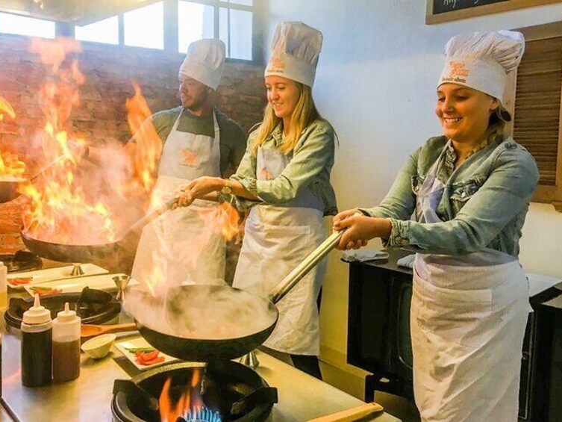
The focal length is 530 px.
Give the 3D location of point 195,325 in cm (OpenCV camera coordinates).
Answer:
(-25, 33, 154)

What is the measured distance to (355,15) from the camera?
12.5ft

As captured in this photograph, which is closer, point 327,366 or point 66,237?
point 66,237

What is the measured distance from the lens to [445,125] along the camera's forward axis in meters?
1.87

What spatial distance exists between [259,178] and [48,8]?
4.17 ft

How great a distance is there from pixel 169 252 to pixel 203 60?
3.92ft

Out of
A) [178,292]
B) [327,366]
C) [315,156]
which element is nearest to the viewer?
[178,292]

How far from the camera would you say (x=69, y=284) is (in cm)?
216

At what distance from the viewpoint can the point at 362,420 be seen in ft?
3.86

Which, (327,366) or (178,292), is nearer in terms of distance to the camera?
(178,292)

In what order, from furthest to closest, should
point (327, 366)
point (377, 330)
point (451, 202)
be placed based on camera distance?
1. point (327, 366)
2. point (377, 330)
3. point (451, 202)

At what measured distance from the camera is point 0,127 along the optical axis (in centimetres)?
336

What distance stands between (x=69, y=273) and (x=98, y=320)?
71 cm

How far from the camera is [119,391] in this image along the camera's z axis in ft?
3.62

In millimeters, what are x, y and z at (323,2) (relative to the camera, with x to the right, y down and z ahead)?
(327, -1601, 4067)

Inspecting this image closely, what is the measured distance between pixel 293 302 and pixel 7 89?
7.54ft

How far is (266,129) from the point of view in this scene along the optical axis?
2.81 metres

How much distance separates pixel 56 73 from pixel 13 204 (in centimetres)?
91

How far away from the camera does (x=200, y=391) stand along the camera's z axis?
4.06 ft

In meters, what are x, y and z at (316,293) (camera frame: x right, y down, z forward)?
(0.18, 0.42, 2.70)

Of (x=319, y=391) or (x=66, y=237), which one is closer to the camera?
(x=319, y=391)

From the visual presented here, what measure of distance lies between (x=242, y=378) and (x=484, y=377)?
94 centimetres

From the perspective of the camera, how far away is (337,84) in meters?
3.96
